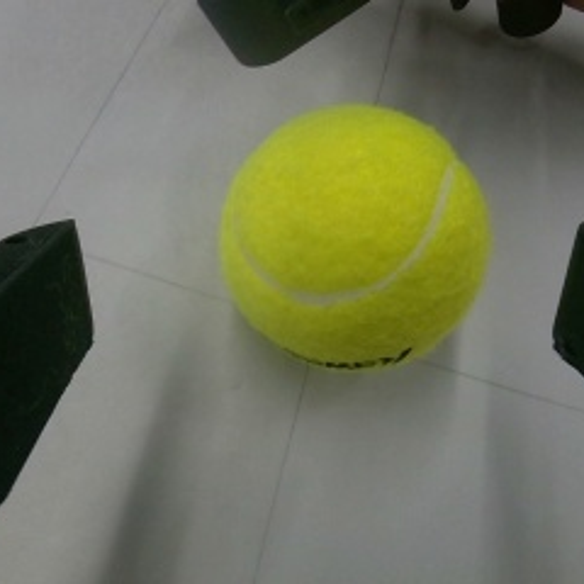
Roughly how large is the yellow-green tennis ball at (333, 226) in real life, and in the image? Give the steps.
Actual size ≈ 6.2 cm
Opposite edges: (235, 177), (472, 296)
Apparent size = sqrt((472 - 235)^2 + (296 - 177)^2) = 265 px
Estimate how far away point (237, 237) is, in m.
0.123
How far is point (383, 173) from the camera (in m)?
0.110
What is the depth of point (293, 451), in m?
0.146
